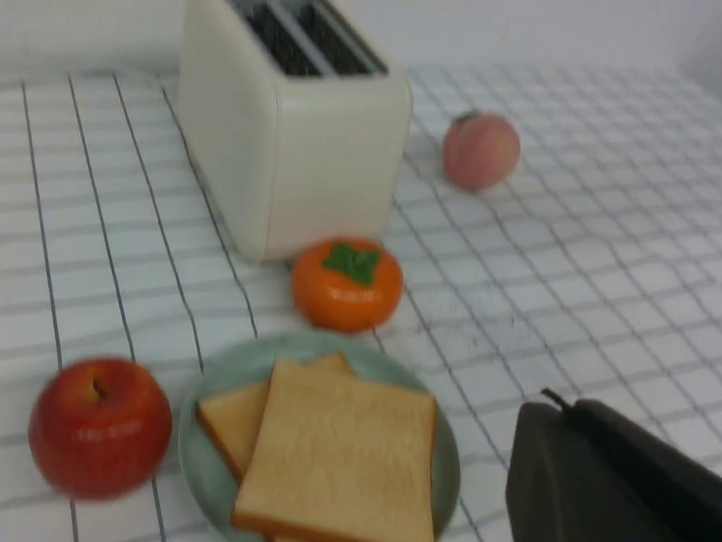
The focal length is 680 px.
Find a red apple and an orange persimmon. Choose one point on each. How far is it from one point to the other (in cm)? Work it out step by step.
Red apple: at (101, 420), depth ~ 37.2 cm
Orange persimmon: at (348, 275), depth ~ 51.8 cm
Gap in the image plane ~ 16.7 cm
Depth gap = 51.8 - 37.2 = 14.6 cm
Straight-line distance = sqrt(gap in the image plane**2 + depth gap**2) = sqrt(16.7**2 + 14.6**2) = 22.2 cm
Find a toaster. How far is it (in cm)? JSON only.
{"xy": [295, 102], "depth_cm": 46.4}
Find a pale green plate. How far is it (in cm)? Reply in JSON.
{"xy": [241, 367], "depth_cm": 49.2}
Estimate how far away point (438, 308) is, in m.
0.603
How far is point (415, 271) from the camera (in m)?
0.635
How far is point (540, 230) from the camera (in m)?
0.728
